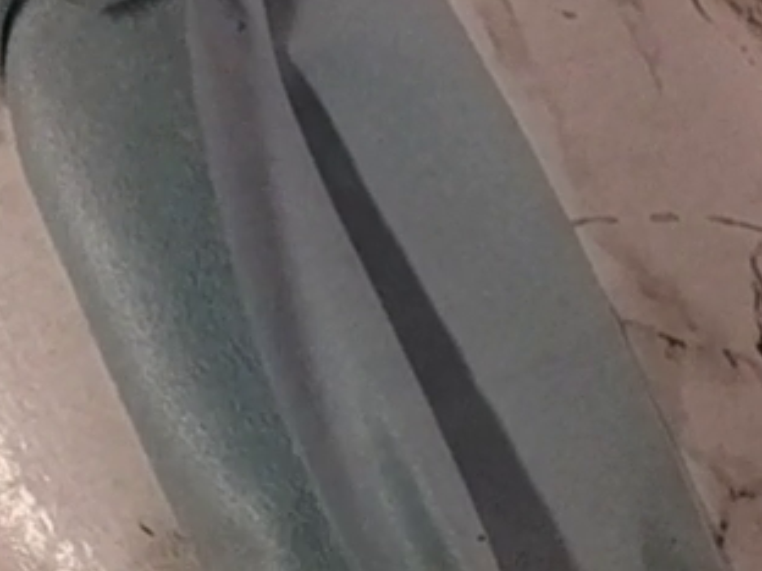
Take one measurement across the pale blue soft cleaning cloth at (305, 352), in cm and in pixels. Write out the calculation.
Actual size ~ 6.8 cm
Edges: (139, 433), (570, 225)
Apparent size = sqrt((570 - 139)**2 + (433 - 225)**2) = 479 px
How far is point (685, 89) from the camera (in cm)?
13.0
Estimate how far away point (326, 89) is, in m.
0.117
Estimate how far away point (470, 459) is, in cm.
11.4
